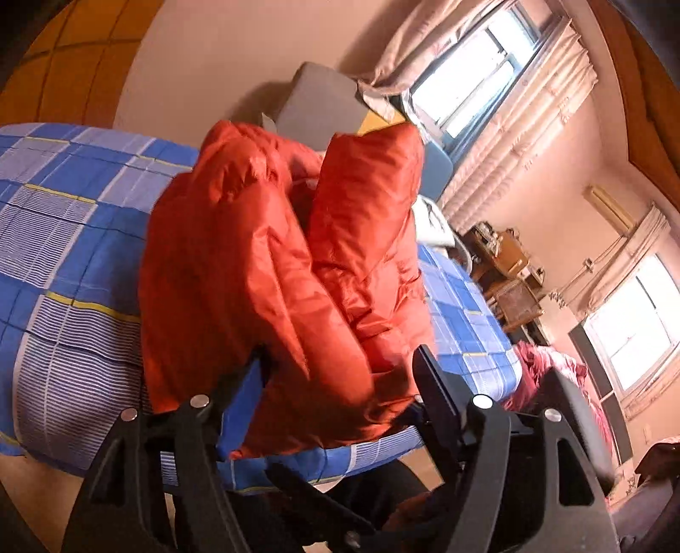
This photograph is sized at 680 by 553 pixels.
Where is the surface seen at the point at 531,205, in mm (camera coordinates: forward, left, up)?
(2048, -1945, 821)

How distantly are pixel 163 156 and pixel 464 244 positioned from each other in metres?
2.305

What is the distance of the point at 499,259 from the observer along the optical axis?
222.5 cm

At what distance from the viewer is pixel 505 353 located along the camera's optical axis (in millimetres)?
722

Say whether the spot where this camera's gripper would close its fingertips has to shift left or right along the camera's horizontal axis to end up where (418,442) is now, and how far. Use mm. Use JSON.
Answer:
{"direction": "right", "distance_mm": 105}

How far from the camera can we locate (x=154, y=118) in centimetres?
95.2

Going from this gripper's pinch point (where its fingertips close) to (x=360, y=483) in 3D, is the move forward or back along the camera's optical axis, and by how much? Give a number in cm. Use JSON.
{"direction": "forward", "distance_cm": 21.0}

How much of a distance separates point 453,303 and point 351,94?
3.386 ft

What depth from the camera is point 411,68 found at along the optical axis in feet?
3.086

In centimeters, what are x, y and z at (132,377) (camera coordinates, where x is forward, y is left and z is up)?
(15.3, 16.4, -7.3)

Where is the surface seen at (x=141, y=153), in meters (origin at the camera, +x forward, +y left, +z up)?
(0.322, 0.347, 0.234)

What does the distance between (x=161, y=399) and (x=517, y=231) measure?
121.04 inches

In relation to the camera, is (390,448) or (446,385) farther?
(390,448)

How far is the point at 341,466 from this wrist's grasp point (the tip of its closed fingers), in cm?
17.8

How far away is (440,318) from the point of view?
0.562 meters

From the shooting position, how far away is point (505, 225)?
2.282 metres

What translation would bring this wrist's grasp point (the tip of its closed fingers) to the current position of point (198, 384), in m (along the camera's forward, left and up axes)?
(0.001, 0.082, -0.023)

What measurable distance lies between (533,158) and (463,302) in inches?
68.54

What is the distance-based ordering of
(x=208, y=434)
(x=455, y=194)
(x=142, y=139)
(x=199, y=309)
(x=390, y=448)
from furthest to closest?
(x=455, y=194)
(x=142, y=139)
(x=390, y=448)
(x=199, y=309)
(x=208, y=434)

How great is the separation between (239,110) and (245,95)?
9.0 centimetres

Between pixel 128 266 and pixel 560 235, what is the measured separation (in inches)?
142.59

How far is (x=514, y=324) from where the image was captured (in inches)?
59.06

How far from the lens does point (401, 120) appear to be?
1.187 meters

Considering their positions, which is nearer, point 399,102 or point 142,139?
point 142,139

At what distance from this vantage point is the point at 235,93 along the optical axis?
1.032 meters

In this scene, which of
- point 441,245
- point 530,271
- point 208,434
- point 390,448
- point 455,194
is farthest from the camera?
point 530,271

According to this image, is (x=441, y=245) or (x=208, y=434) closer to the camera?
(x=208, y=434)
